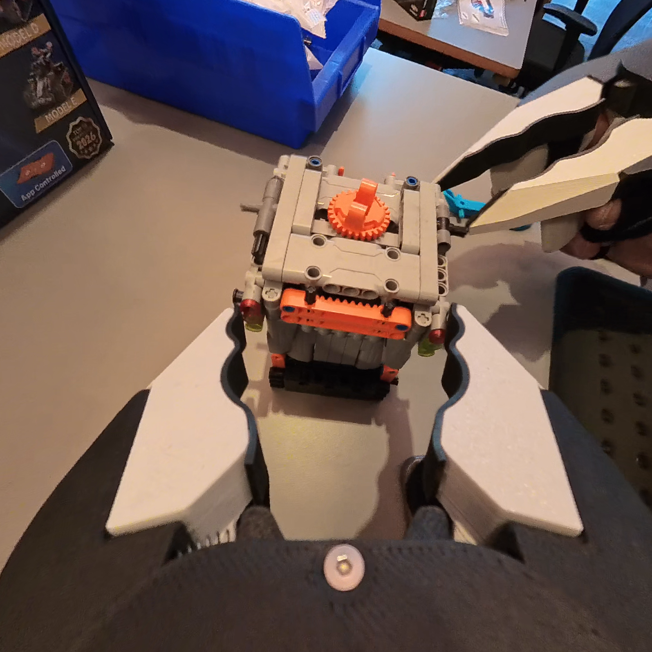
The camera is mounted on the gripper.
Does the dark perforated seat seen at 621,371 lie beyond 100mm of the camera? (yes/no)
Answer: Yes.
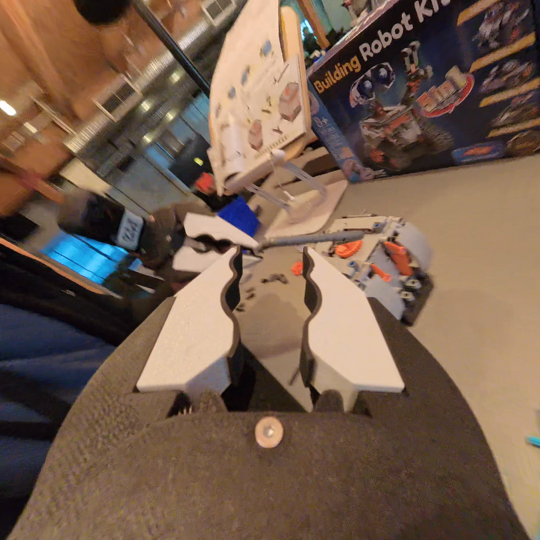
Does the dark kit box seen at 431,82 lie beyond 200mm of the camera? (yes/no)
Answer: Yes.
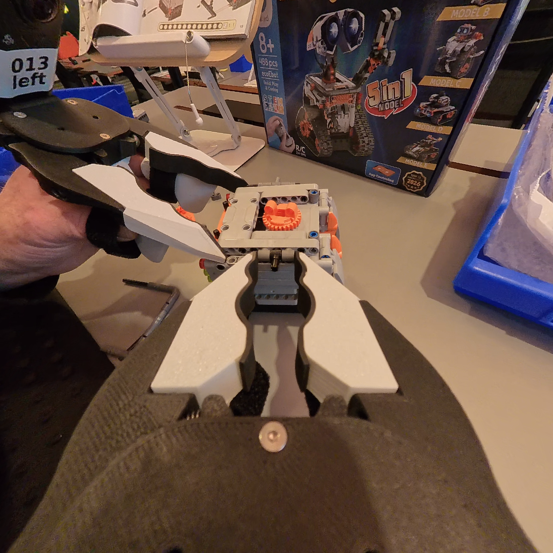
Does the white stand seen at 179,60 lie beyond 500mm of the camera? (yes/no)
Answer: No.
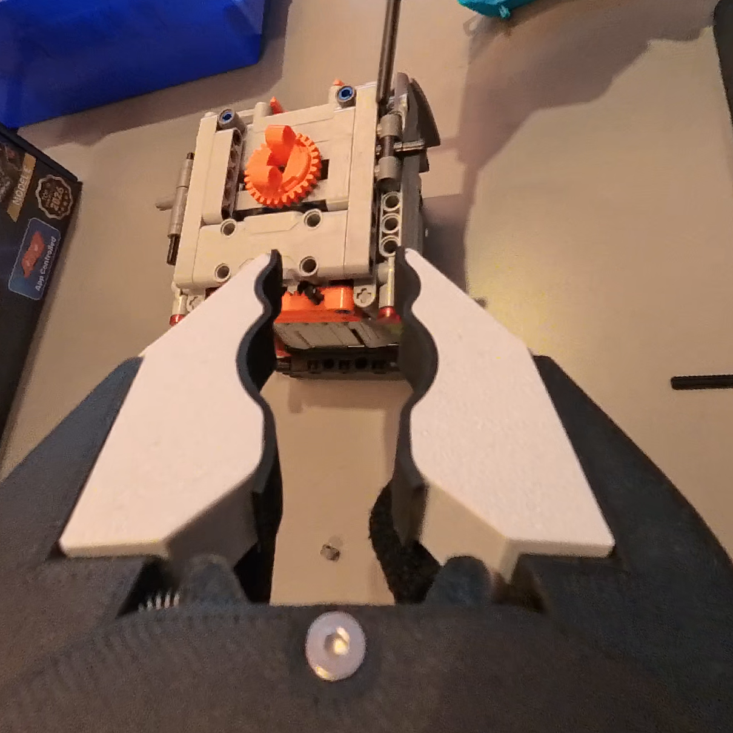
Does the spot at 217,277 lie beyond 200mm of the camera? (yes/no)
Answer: No.
